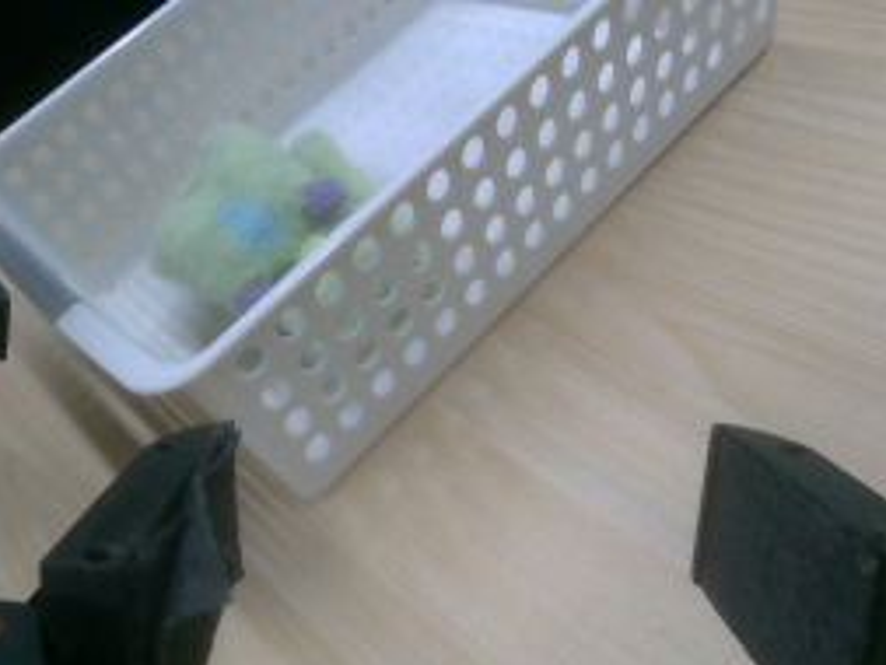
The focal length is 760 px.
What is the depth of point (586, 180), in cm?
27.0
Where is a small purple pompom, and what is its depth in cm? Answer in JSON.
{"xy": [323, 194], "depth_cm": 27.6}
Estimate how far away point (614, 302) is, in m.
0.263
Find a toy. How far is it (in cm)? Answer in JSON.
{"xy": [257, 208], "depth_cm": 27.5}
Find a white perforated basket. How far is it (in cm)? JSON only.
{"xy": [506, 106], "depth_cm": 22.1}
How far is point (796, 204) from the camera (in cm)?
25.9
